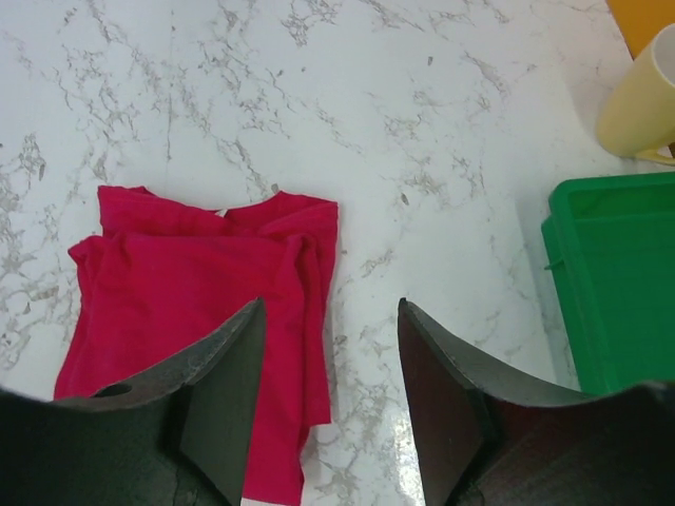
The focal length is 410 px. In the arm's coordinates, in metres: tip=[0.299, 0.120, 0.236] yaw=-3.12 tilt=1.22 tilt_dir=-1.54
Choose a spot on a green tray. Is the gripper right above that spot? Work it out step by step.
Green tray: at (608, 231)
Spot straight below the gripper: (345, 366)
Offset right in the image ~ 0.252 m
Offset up in the image ~ 0.120 m
Image right, in the arm's axes = (cos(yaw), sin(yaw)) = (cos(-3.12), sin(-3.12)) = (-1.000, -0.022)
Image up, in the arm's axes = (-sin(yaw), cos(yaw)) = (0.022, -1.000)
Move = offset right * image right + offset up * image up = 0.252 * (-1.000, -0.022) + 0.120 * (0.022, -1.000) = (-0.249, -0.126) m
Target = tip + move = (0.299, 0.120) + (-0.249, -0.126) = (0.050, -0.006) m
Length of the move = sqrt((-0.249)**2 + (-0.126)**2) = 0.279 m
Lined up (within 0.02 m)? 0.279 >= 0.02, so no
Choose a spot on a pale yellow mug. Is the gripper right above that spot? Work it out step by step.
Pale yellow mug: at (636, 121)
Spot straight below the gripper: (345, 366)
Offset right in the image ~ 0.267 m
Offset up in the image ~ 0.204 m
Image right, in the arm's axes = (cos(yaw), sin(yaw)) = (cos(-3.12), sin(-3.12)) = (-1.000, -0.022)
Image up, in the arm's axes = (-sin(yaw), cos(yaw)) = (0.022, -1.000)
Move = offset right * image right + offset up * image up = 0.267 * (-1.000, -0.022) + 0.204 * (0.022, -1.000) = (-0.263, -0.210) m
Target = tip + move = (0.299, 0.120) + (-0.263, -0.210) = (0.036, -0.090) m
Length of the move = sqrt((-0.263)**2 + (-0.210)**2) = 0.337 m
Lined up (within 0.02 m)? 0.337 >= 0.02, so no
